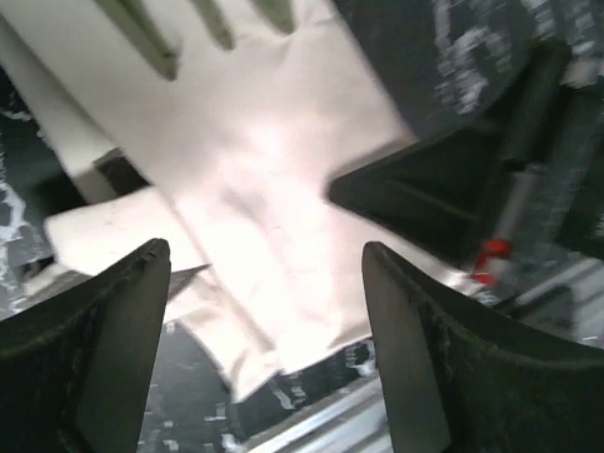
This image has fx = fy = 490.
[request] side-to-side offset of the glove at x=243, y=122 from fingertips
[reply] 12 millimeters left.
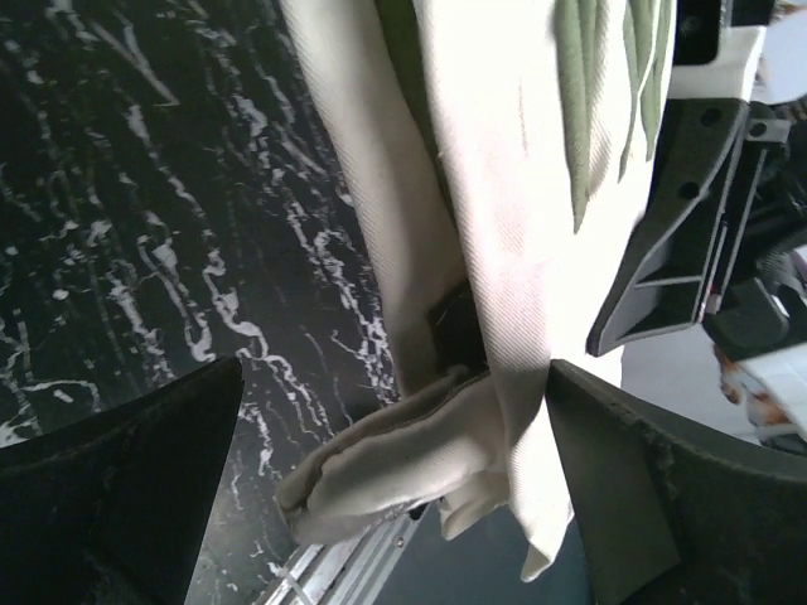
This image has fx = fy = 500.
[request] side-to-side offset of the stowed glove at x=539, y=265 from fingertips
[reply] 39 millimeters right.
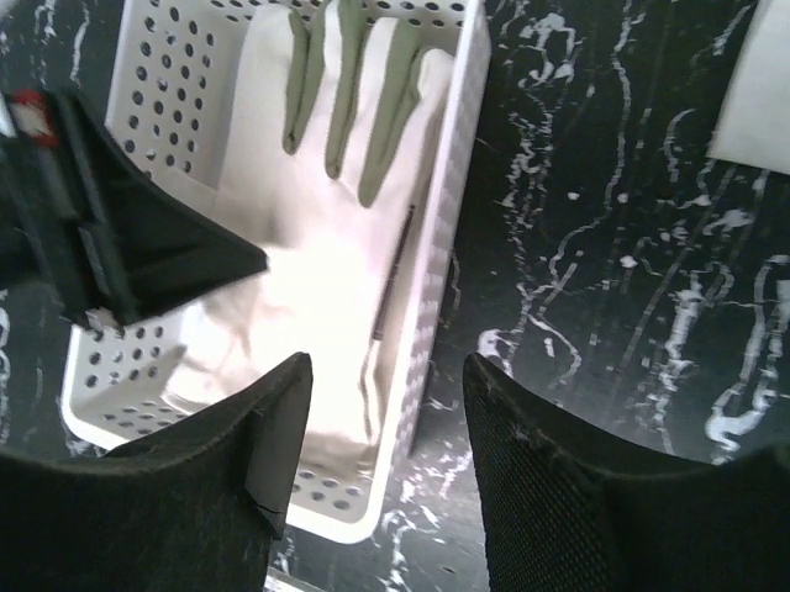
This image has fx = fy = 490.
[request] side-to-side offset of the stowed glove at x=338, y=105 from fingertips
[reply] 29 millimeters left.
